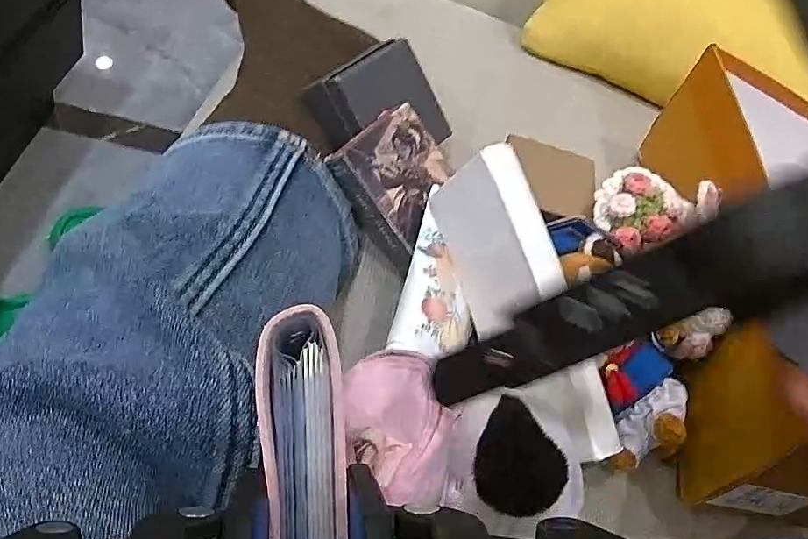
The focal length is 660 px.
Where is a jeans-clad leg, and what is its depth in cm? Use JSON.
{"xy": [111, 408], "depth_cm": 18.0}
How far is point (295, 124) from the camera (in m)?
0.374
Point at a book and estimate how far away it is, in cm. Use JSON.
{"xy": [388, 171], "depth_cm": 34.6}
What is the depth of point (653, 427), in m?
0.300
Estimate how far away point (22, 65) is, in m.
0.718
